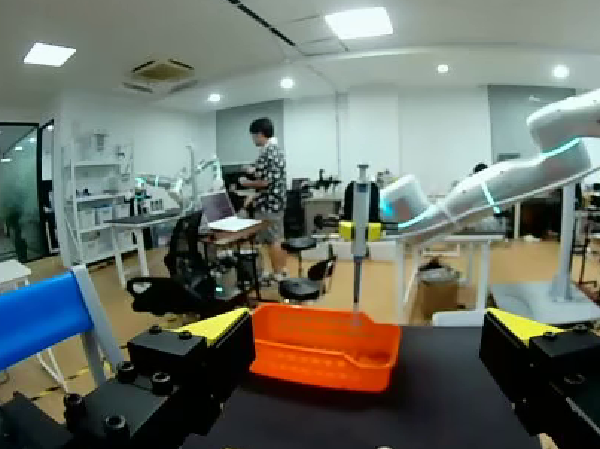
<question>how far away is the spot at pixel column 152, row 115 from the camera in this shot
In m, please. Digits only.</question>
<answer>4.97</answer>
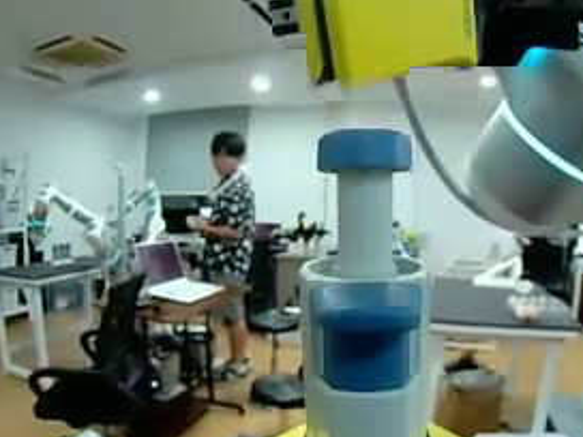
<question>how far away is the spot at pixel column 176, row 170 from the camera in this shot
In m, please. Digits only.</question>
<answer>6.29</answer>
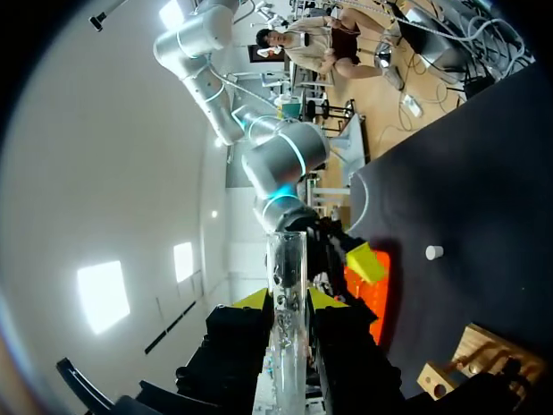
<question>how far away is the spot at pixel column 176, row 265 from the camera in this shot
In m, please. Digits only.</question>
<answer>2.60</answer>
